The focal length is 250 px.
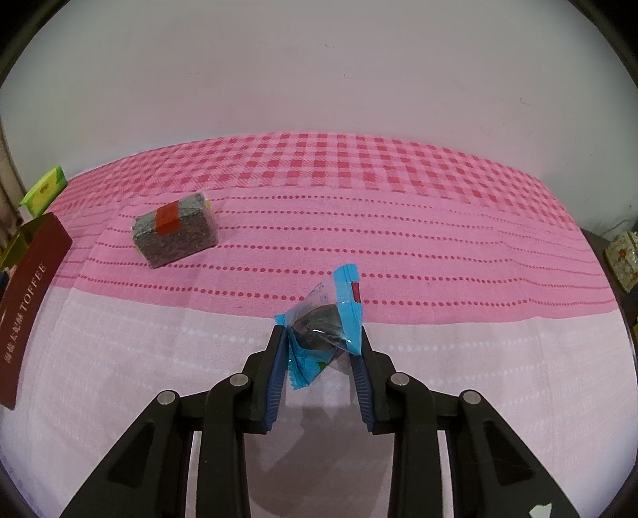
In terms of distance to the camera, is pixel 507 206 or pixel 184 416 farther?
pixel 507 206

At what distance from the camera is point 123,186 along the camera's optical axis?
9.95 inches

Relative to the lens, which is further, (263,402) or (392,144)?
(392,144)

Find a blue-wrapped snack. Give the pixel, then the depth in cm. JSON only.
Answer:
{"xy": [323, 331], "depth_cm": 10.0}

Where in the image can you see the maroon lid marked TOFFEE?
(28, 303)

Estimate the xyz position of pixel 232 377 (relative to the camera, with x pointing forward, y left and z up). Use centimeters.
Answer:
(7.7, 3.0, -3.8)

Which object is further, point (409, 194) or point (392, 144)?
point (392, 144)

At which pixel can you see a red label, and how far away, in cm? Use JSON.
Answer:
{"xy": [168, 217], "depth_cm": 14.2}

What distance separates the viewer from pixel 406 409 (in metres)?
0.062

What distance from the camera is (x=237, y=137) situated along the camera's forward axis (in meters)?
0.309

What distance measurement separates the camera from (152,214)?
14.6cm

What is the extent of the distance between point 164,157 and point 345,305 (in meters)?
0.369

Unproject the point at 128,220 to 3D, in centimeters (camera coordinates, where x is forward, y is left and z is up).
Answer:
(19.8, 19.9, 5.2)

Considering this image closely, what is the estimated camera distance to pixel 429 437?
5.0 centimetres

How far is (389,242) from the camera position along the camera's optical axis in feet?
0.564

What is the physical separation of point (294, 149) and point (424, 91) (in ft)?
0.657

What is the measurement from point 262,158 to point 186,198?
131mm

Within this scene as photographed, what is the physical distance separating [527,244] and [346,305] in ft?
0.702

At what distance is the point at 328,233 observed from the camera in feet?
0.585

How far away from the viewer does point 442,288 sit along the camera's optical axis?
147 mm
